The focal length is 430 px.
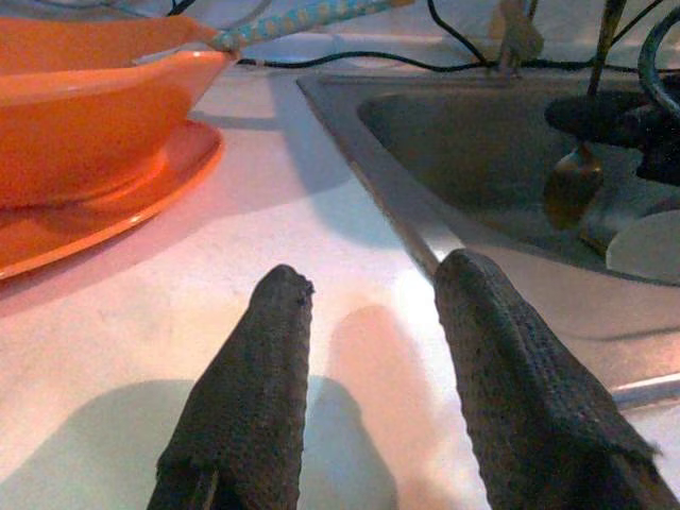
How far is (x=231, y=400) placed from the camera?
0.202ft

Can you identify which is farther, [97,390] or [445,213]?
[445,213]

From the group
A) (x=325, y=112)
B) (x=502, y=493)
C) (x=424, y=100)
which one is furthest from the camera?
(x=424, y=100)

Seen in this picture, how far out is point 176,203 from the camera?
0.670 ft

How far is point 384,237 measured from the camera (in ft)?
0.612

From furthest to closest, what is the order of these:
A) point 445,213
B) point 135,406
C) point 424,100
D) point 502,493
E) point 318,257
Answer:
point 424,100 → point 445,213 → point 318,257 → point 135,406 → point 502,493

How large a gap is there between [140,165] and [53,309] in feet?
0.282

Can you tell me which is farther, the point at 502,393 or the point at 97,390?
the point at 97,390

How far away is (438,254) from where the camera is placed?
0.163 m

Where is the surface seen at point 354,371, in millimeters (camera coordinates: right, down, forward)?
(3, 33, 125)

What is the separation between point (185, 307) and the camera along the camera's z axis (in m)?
0.143

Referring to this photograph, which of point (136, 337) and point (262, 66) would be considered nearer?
point (136, 337)

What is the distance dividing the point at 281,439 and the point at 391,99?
0.393m

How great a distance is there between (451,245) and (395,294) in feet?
0.107

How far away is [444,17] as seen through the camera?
0.484m

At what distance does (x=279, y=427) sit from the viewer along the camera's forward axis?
62mm

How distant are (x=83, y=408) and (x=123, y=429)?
0.046 ft

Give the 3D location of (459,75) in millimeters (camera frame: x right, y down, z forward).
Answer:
(132, -206, 486)

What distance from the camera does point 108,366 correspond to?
0.122m

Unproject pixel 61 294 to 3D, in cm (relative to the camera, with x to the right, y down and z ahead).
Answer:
(-9.6, 1.3, 14.6)

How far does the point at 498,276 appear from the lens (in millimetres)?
85

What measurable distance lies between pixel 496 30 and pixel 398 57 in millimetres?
124

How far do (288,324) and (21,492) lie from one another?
0.241 feet
